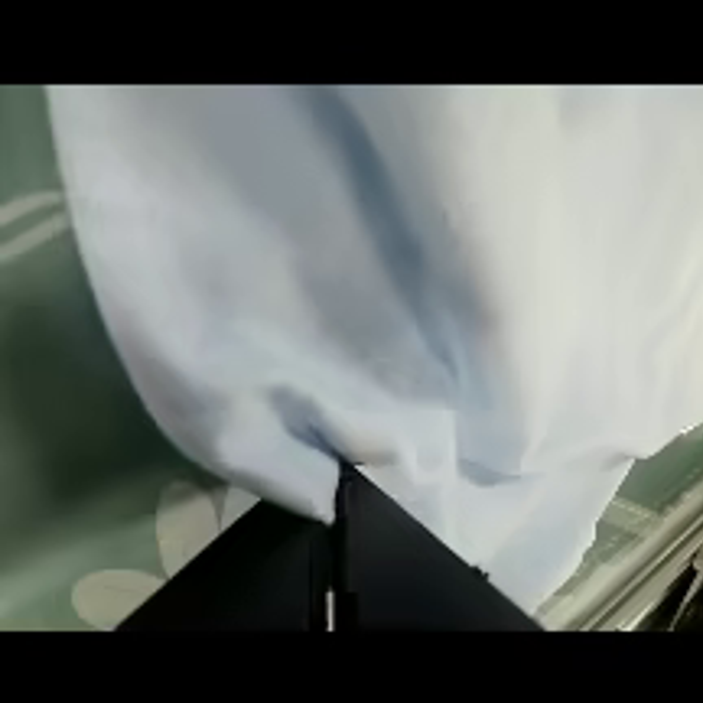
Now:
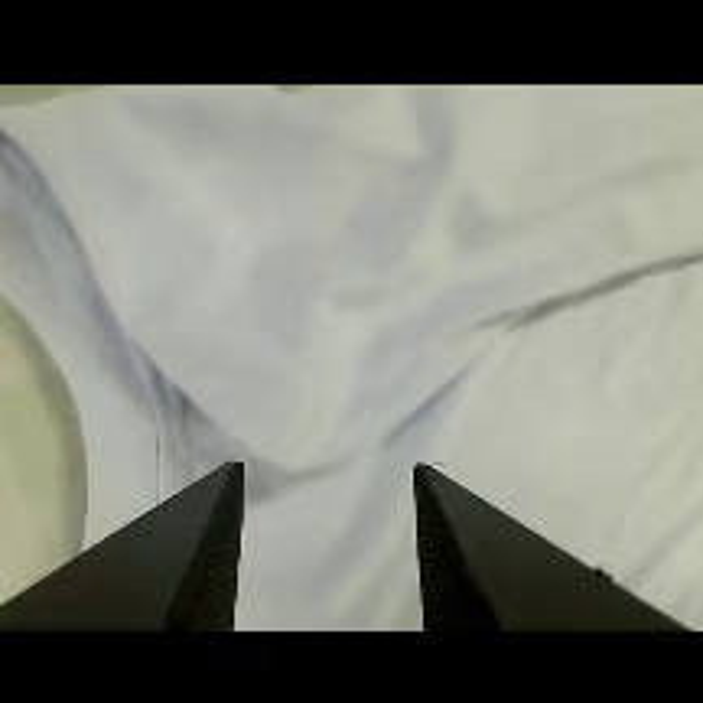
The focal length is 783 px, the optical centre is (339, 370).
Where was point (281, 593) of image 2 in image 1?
[262, 242]
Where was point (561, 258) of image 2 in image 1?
out of view
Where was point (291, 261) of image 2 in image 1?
out of view
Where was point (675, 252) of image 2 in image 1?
out of view
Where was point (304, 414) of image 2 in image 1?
out of view
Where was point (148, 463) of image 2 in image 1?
out of view
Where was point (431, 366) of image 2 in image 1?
out of view
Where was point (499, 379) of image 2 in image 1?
out of view
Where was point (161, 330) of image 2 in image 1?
out of view
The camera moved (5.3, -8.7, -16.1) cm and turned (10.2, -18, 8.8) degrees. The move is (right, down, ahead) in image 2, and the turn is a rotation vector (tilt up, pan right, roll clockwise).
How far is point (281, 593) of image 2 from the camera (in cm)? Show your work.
In image 1: (262, 242)
Lens distortion: small
Corrected for the turn = (262, 242) rotated by (-10.2, 18, -8.8) degrees = (502, 376)
Shift in x = 502 - 281 = 221 px
Pixels from centre = 502 - 339 = 163 px
Depth = (focal length · move right - pixels from centre · move ahead) / shift = (783 · 5.3 - 163 · (-16.1)) / 221 = (4149.9 - (-2624.3)) / 221 = 6774.2 / 221 = 30.7 cm
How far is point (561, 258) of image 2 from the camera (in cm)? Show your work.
In image 1: out of view, so can't triangulate
Estimated depth ≈ 33.4 cm
